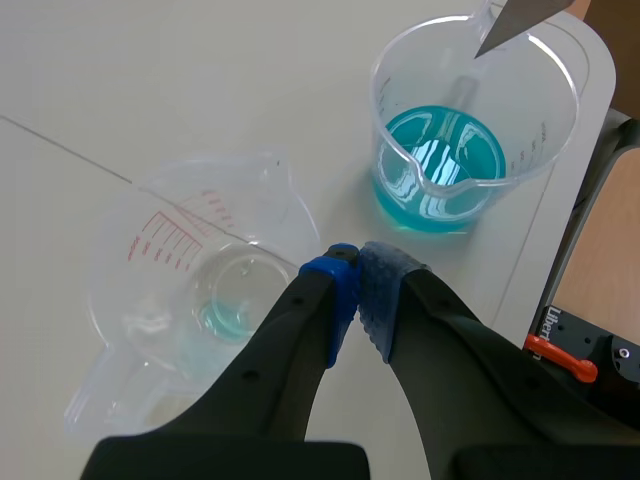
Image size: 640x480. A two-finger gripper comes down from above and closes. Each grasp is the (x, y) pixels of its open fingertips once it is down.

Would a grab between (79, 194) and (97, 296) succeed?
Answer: No

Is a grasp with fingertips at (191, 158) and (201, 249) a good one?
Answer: Yes

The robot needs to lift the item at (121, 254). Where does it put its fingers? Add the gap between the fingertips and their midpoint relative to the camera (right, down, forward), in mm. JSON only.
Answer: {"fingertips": [[95, 222], [215, 243]], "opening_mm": 62, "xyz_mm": [-82, -7, 190]}

